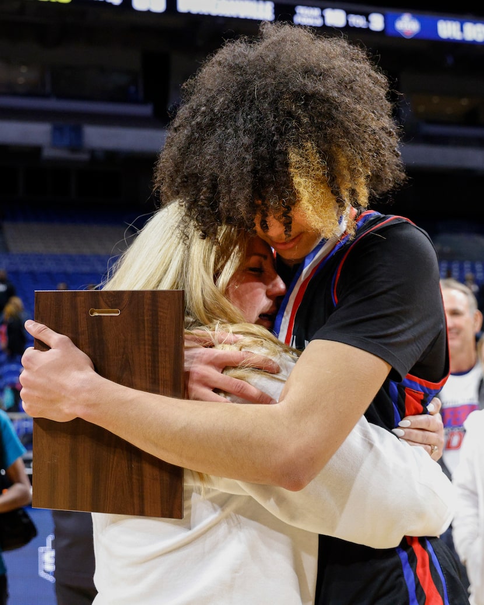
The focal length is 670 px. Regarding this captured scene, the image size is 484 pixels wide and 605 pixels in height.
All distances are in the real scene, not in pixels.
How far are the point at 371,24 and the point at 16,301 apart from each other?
5457 mm

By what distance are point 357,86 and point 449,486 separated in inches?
29.7

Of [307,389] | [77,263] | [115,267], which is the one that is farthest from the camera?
[77,263]

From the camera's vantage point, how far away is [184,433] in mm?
1067

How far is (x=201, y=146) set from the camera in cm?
127

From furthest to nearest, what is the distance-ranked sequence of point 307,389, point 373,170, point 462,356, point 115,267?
1. point 462,356
2. point 115,267
3. point 373,170
4. point 307,389

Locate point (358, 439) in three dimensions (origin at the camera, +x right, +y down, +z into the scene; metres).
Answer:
(0.20, 0.23, 1.14)

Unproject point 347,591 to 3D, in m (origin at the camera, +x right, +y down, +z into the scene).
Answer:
(0.19, 0.51, 1.18)

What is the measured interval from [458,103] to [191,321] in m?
14.9

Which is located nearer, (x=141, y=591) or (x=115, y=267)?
(x=141, y=591)

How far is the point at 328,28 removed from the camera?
25.9 feet

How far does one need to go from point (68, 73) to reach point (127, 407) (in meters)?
13.1

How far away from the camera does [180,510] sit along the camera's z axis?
1.14 m

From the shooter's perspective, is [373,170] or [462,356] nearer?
[373,170]

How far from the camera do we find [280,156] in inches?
45.8

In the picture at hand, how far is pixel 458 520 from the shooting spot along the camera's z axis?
2604 millimetres

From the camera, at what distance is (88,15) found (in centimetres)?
820

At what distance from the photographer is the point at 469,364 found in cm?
354

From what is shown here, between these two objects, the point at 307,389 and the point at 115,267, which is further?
the point at 115,267

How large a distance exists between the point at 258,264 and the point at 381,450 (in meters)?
0.46

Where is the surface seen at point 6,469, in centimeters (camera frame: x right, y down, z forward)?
(-98, 70, 280)

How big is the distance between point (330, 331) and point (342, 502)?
0.94ft

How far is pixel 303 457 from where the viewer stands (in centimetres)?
103
